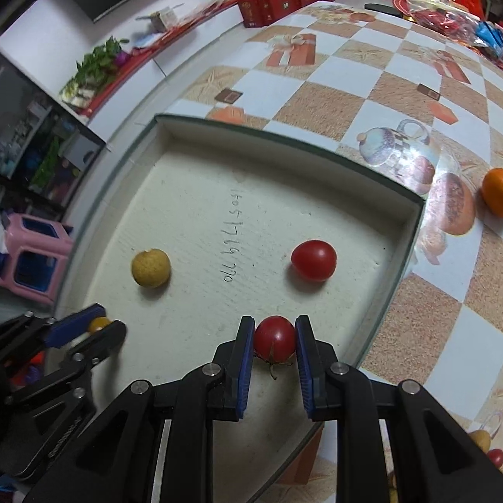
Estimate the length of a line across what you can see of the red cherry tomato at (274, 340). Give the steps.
True span ≈ 2.3 cm
Edges: (274, 315), (274, 363)
Span in the image = 363 - 315 = 48 px
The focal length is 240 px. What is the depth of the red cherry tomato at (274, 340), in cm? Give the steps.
Depth = focal length · true span / span in the image = 240 · 2.3 / 48 = 11.5 cm
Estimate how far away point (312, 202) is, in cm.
14.5
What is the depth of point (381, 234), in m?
0.134
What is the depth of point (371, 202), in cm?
13.1
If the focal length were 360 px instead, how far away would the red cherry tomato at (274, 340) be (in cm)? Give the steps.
Depth = focal length · true span / span in the image = 360 · 2.3 / 48 = 17.2 cm
